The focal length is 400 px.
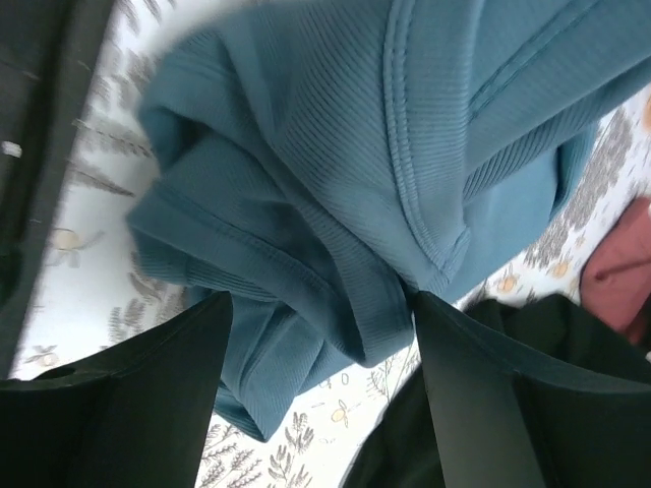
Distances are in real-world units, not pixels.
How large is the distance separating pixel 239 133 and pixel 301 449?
19.5cm

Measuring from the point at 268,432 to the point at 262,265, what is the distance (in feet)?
0.278

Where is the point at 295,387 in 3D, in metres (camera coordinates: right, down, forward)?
(-0.014, 0.062, 0.177)

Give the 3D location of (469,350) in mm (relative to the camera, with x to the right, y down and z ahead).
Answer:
(33, 24, 93)

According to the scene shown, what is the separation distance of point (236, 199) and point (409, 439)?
7.86 inches

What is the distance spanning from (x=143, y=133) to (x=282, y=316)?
0.300ft

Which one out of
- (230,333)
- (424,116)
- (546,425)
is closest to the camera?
(546,425)

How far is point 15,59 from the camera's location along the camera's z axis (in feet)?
0.441

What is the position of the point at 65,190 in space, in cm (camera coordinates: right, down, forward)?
(-9.9, -2.2, 15.0)

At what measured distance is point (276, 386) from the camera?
0.563 feet

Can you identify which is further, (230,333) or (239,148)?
(230,333)

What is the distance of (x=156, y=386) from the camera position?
85 millimetres

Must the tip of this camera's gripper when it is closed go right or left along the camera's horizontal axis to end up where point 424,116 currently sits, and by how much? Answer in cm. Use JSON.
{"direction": "right", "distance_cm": 2.6}

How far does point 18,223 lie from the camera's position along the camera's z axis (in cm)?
14.7

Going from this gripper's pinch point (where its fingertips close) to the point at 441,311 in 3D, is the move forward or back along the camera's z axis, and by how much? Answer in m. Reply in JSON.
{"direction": "back", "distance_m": 0.030}

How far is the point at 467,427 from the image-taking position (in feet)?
0.310

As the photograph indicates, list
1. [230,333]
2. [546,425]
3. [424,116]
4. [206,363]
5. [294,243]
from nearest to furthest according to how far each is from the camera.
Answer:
1. [546,425]
2. [424,116]
3. [206,363]
4. [294,243]
5. [230,333]

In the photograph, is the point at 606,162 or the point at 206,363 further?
the point at 606,162

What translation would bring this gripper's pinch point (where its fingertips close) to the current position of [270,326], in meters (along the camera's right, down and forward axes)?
(-0.022, 0.014, 0.018)

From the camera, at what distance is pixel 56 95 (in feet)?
0.464

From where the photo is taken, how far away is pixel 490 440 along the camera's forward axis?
0.081 metres

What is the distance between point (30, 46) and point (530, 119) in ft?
0.529

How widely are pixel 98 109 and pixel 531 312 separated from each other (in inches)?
11.48

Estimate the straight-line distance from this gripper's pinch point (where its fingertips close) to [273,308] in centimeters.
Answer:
2.7

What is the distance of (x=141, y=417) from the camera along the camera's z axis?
3.10 inches

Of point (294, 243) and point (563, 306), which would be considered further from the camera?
point (563, 306)

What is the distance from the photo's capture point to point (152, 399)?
0.083m
